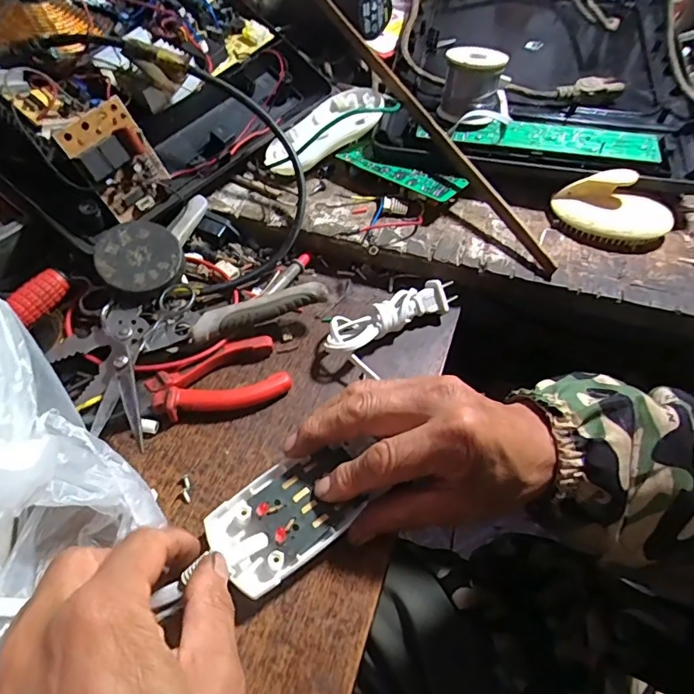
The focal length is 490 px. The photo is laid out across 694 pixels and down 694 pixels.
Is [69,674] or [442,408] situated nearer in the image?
[69,674]

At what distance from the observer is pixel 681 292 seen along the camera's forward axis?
37.2 cm

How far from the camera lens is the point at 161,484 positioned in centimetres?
29.3

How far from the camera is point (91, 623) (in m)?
0.172

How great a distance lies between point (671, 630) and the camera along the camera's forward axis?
0.447m

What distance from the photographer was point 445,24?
0.719 meters

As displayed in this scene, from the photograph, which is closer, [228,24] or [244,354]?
[244,354]

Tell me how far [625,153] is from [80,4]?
496 mm

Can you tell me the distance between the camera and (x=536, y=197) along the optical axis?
0.433 m

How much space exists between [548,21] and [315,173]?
0.511 metres

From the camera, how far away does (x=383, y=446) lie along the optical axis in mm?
257

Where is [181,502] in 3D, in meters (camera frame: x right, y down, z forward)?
(-0.097, 0.091, 0.286)

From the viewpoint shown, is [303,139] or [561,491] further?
[303,139]

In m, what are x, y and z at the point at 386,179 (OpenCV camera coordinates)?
(0.034, -0.146, 0.426)

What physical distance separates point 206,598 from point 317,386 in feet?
0.519

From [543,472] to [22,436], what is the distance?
26.6cm

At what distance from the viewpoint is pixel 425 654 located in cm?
49.3

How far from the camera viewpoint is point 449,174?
434 mm

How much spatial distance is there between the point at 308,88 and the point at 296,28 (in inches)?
4.76

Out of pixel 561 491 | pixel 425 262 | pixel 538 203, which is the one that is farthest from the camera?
pixel 538 203

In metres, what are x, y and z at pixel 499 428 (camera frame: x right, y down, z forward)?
(0.082, 0.044, 0.261)

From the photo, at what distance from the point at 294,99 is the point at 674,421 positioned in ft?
1.422

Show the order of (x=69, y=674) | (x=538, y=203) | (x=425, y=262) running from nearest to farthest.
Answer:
(x=69, y=674)
(x=425, y=262)
(x=538, y=203)
